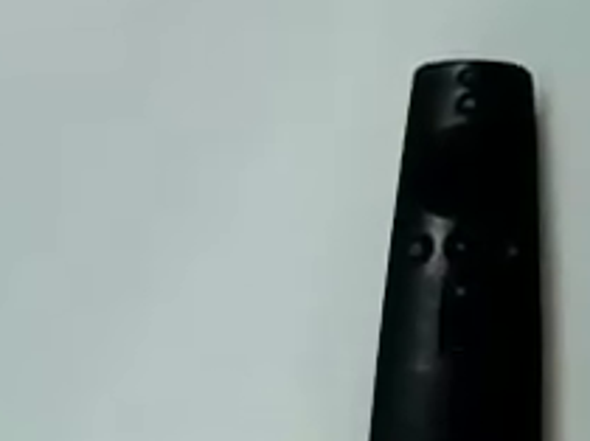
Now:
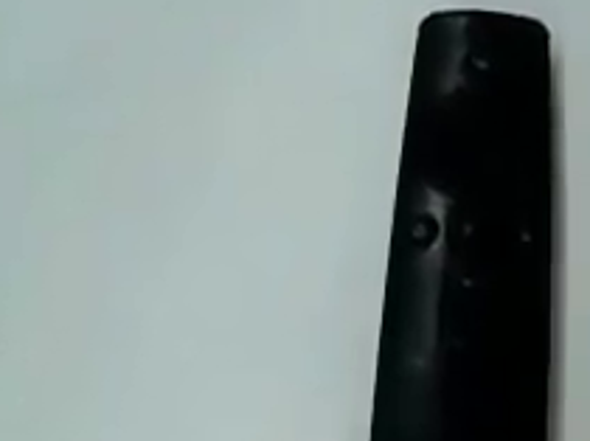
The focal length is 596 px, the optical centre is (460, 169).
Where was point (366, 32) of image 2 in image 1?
[127, 45]
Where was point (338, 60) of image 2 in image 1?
[103, 64]
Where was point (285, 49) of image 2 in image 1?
[79, 56]
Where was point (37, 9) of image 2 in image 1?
out of view
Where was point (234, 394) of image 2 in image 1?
out of view
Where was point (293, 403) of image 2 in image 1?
out of view
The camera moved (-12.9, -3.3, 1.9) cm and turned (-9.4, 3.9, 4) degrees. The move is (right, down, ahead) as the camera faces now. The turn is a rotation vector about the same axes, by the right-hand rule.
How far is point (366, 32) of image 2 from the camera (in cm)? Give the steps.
In image 1: (127, 45)
Lens distortion: too large to triangulate
Depth: about 17.7 cm
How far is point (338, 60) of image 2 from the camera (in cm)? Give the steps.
In image 1: (103, 64)
Lens distortion: too large to triangulate
Depth: about 17.3 cm
